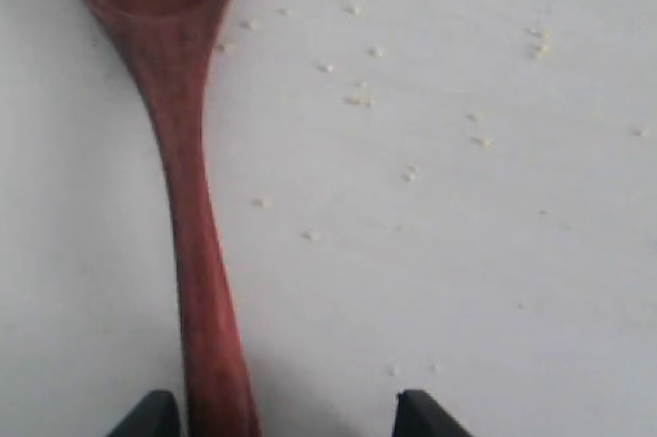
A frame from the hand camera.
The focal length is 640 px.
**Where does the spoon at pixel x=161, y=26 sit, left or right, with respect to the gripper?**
Left, judging by the image.

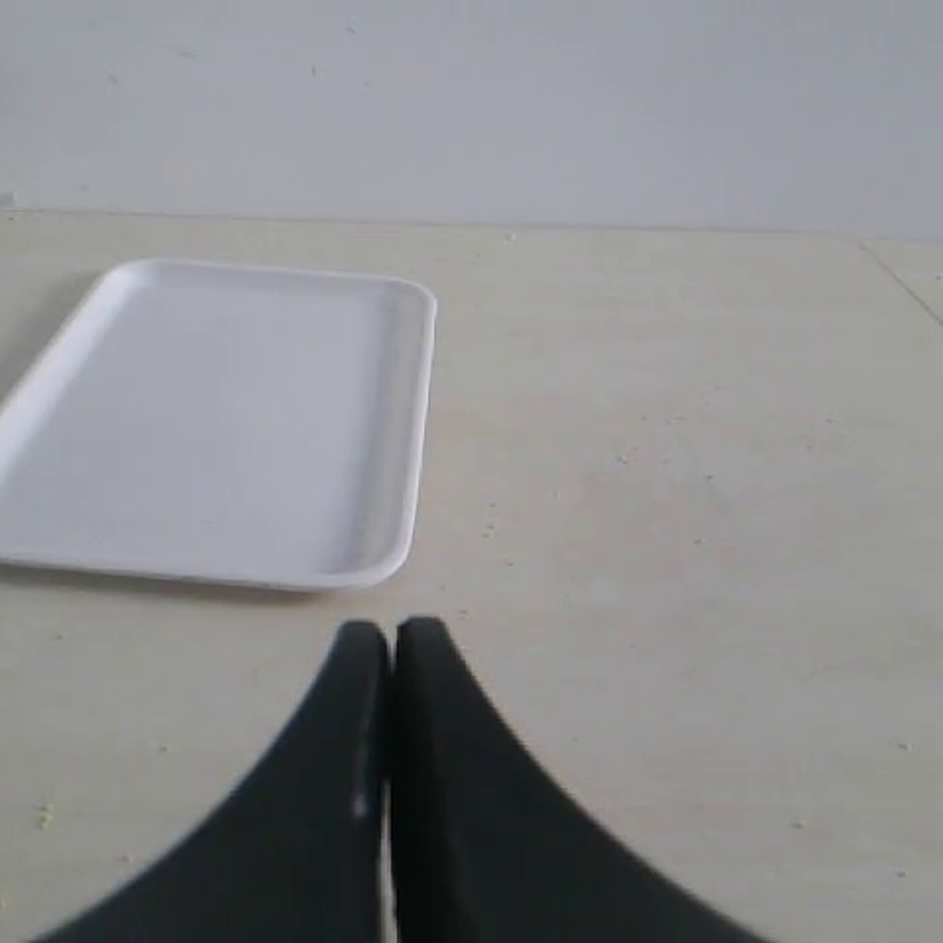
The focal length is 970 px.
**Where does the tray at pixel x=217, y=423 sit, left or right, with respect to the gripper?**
Left, judging by the image.

